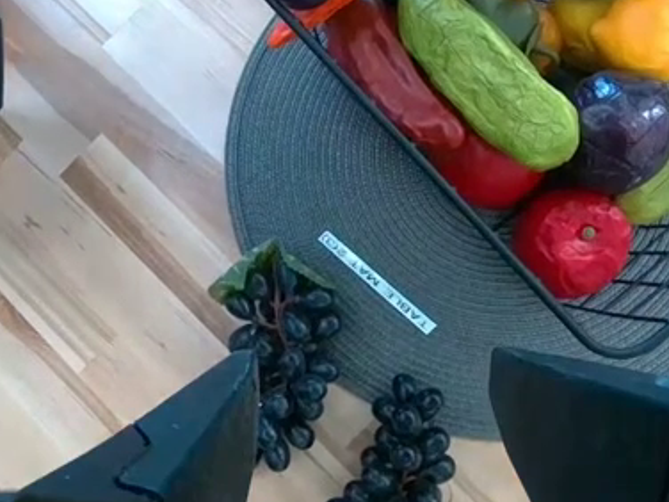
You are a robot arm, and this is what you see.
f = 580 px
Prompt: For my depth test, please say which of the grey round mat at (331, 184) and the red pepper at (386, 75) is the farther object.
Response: the grey round mat

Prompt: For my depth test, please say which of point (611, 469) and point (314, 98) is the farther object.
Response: point (314, 98)

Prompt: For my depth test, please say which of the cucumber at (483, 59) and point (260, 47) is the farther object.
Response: point (260, 47)

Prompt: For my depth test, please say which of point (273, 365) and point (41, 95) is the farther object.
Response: point (41, 95)

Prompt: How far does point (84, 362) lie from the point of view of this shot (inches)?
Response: 15.7 inches

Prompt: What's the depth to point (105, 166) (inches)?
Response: 16.4 inches

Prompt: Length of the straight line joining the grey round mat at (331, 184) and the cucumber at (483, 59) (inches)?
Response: 5.7 inches

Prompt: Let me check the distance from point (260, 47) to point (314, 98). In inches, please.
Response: 2.2 inches

